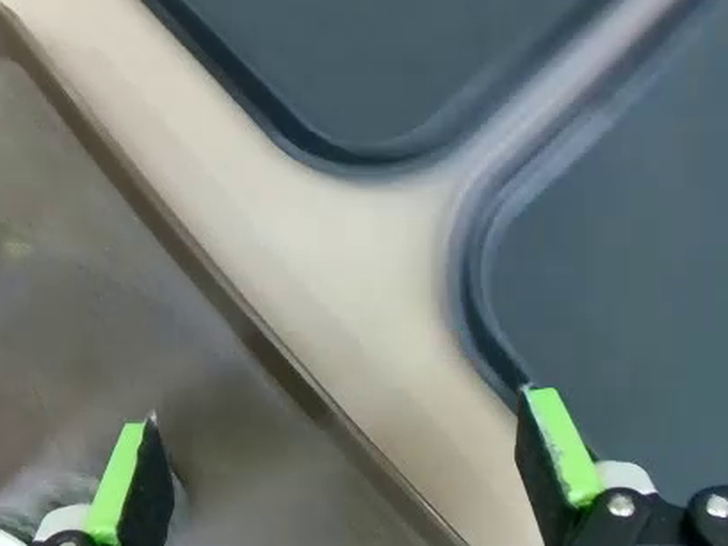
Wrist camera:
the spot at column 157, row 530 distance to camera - 12 cm.
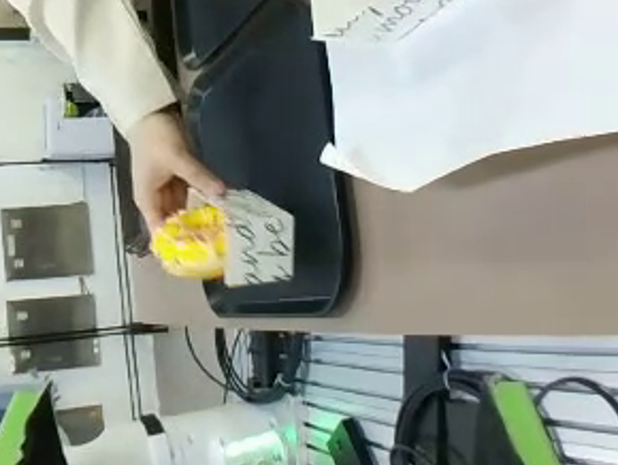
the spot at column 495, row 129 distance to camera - 38 cm.
